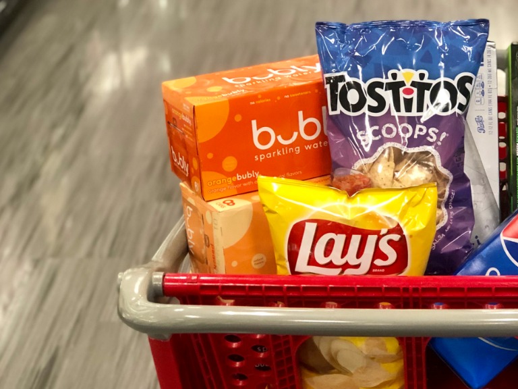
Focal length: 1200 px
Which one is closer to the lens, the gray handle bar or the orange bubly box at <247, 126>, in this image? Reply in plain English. Of the gray handle bar and the orange bubly box at <247, 126>, the one in front from the camera's view is the gray handle bar.
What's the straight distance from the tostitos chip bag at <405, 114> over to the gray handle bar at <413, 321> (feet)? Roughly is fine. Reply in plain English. The segment joining the tostitos chip bag at <405, 114> and the gray handle bar at <413, 321> has a length of 1 foot.
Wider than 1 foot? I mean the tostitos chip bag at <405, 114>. No.
